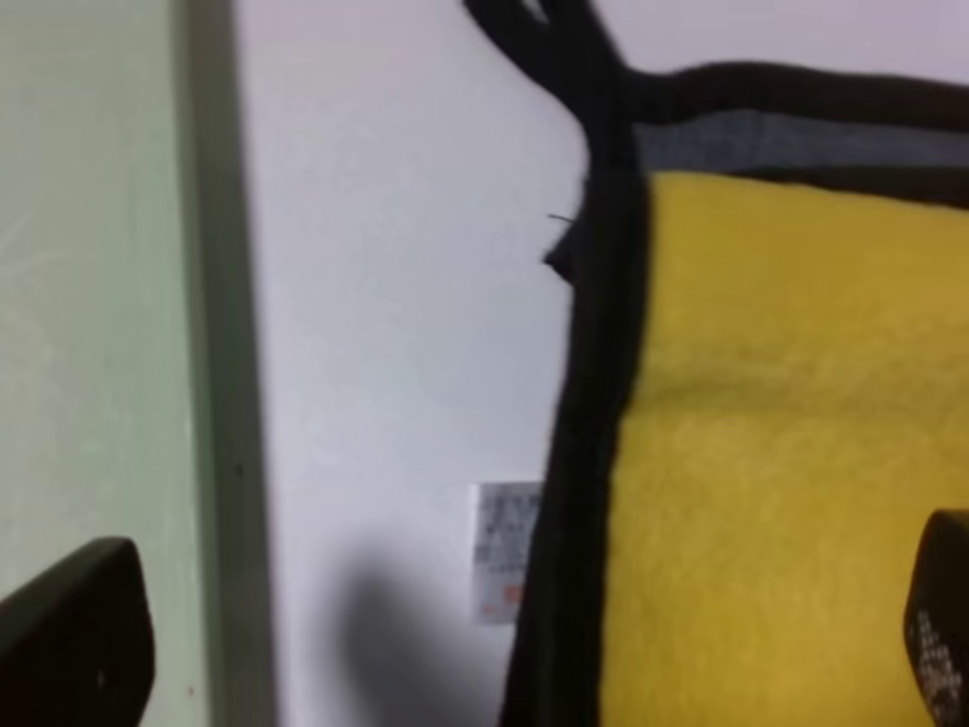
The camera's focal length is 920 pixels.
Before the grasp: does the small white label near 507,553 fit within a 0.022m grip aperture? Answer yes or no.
Yes.
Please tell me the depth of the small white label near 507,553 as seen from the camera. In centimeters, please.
17.5
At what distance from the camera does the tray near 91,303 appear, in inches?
7.5
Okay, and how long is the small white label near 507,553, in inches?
1.0
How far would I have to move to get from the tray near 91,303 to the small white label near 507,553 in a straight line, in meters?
0.099
